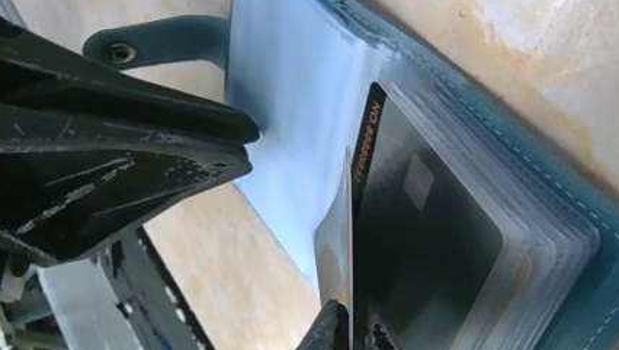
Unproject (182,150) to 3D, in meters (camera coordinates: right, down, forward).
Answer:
(-0.039, -0.007, 0.202)

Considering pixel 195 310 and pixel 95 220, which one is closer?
pixel 95 220

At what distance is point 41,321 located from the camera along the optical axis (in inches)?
160.88

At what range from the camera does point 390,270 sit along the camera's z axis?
0.152 metres

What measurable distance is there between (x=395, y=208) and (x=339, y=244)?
30mm

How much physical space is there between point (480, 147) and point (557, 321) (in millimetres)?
38

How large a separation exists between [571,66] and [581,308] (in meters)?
0.046

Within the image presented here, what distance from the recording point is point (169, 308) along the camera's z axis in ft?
1.365

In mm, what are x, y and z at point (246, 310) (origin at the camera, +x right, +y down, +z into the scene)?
(-29, 64, 298)

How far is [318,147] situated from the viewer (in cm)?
18.2

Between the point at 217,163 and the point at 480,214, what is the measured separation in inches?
4.29

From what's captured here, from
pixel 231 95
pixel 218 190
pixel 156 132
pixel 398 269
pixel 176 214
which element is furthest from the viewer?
pixel 176 214

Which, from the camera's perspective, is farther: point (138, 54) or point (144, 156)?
point (138, 54)

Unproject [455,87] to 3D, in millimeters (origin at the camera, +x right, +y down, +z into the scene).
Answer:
(32, -19, 137)

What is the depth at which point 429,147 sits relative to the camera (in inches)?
5.18

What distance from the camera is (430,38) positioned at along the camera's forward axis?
5.70 inches

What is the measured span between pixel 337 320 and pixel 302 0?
8.7 centimetres

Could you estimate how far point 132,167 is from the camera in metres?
0.208

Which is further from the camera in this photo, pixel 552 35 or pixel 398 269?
pixel 398 269

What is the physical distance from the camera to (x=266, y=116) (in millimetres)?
205

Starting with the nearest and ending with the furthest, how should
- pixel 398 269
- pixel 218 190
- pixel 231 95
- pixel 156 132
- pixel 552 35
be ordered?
1. pixel 552 35
2. pixel 398 269
3. pixel 156 132
4. pixel 231 95
5. pixel 218 190

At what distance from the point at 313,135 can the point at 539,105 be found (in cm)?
7.5

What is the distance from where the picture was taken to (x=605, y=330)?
4.41 inches
